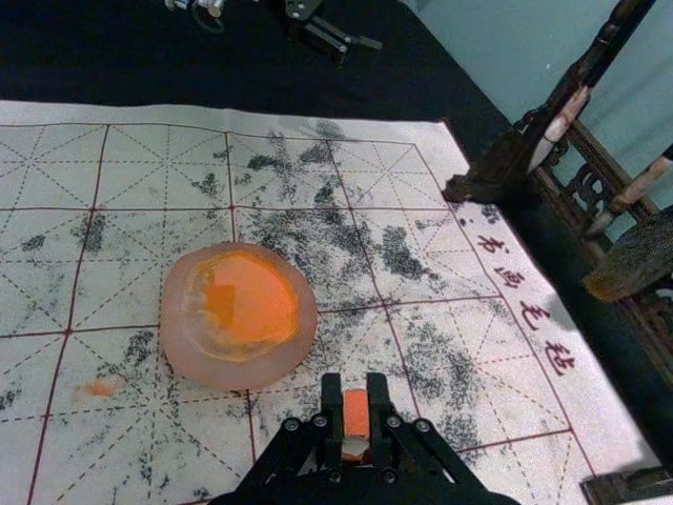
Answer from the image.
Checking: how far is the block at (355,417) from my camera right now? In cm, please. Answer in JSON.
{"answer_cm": 15.2}
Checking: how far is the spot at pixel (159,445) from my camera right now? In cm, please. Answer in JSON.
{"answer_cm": 20.9}
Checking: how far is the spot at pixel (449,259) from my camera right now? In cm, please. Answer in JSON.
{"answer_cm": 33.9}
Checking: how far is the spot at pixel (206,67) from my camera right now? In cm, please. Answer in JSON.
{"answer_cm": 45.5}
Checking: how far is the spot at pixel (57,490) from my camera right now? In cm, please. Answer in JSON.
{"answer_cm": 18.9}
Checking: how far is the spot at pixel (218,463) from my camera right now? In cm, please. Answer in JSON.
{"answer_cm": 20.9}
